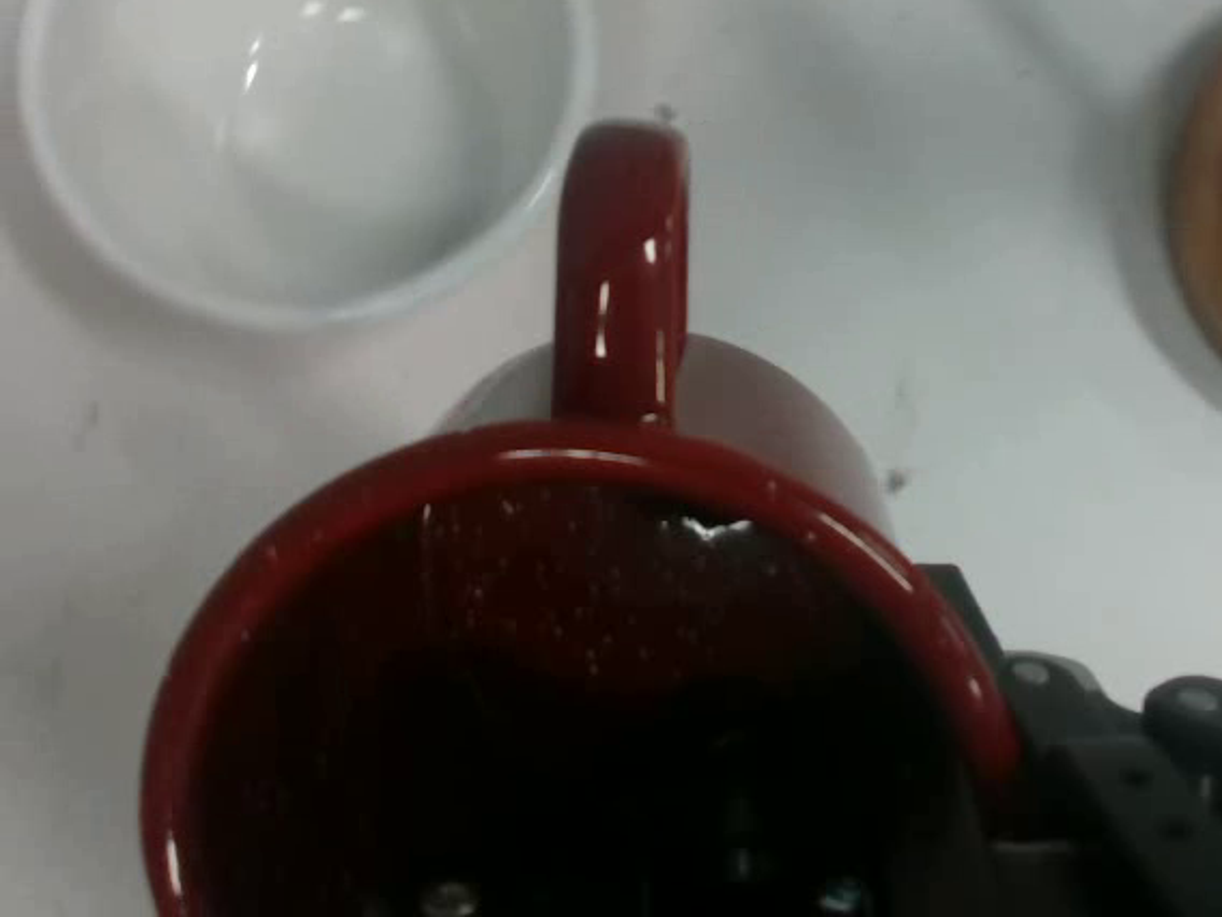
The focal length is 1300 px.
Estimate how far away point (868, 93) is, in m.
0.394
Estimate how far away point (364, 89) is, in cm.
37.9
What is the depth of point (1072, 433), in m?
0.377
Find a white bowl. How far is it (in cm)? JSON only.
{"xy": [300, 91], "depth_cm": 37.7}
